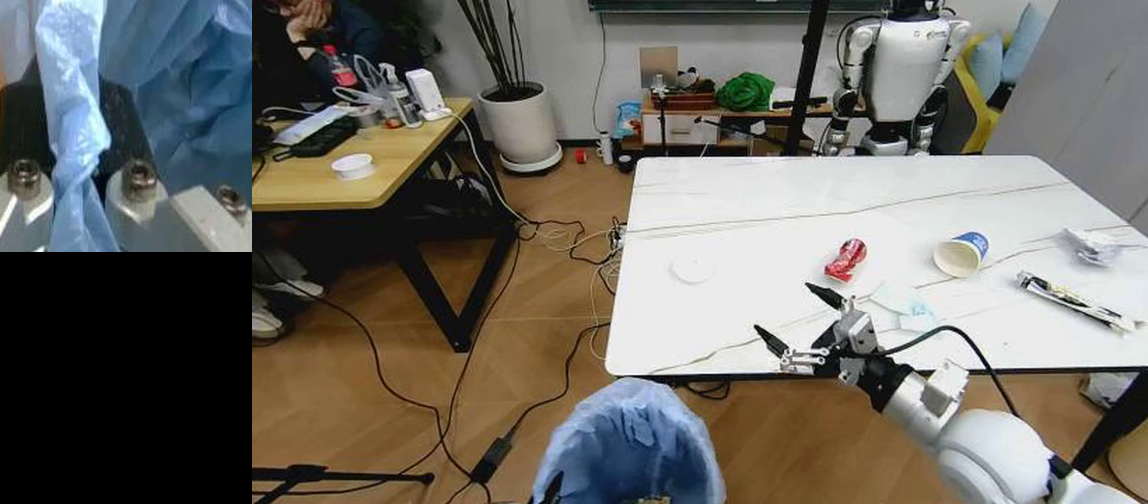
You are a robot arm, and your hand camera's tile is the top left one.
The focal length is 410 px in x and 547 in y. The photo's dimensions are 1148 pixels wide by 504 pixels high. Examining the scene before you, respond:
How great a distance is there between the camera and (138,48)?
0.579 ft

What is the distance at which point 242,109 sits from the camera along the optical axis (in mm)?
211

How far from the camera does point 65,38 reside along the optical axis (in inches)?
3.69

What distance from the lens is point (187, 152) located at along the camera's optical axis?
22.4cm

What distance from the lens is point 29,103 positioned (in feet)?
0.36

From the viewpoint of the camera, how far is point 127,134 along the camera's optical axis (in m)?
0.11

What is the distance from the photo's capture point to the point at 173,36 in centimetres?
18.2

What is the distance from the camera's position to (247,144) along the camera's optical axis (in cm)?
21.7

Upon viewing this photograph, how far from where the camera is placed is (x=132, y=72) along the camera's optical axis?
18.3 centimetres

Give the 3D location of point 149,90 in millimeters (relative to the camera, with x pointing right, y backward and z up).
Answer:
(10, -203, 13)
